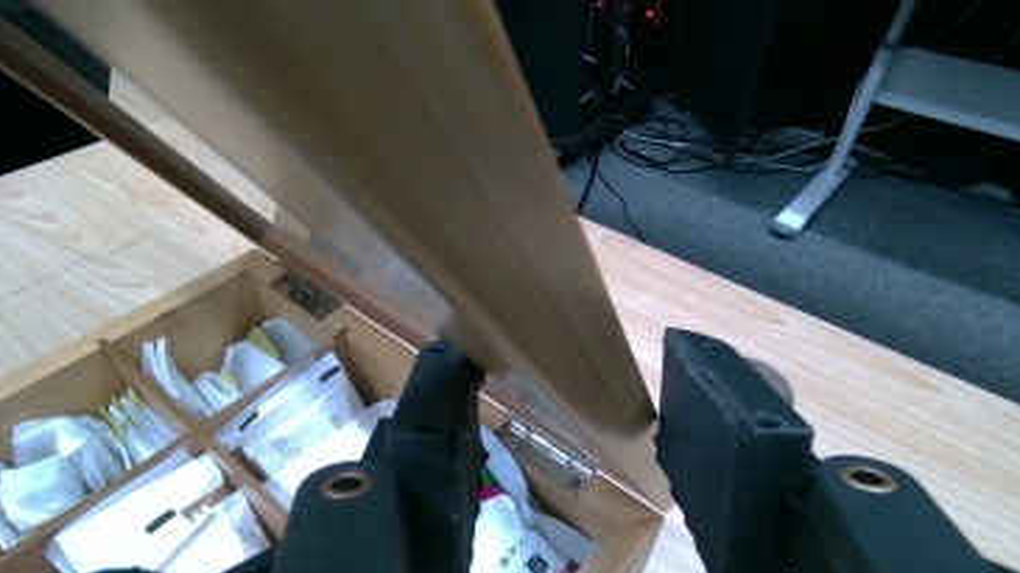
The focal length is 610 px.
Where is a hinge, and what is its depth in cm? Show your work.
Pixel: (532, 448)
Opposite edges: (507, 432), (585, 482)
Apparent size = sqrt((585 - 507)^2 + (482 - 432)^2) = 93 px
Actual size: about 3.3 cm
Distance = focal length * actual size / apparent size = 610 * 3.3 / 93 = 21.6 cm
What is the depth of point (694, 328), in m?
0.379
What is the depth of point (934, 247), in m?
1.592
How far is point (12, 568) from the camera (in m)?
0.184
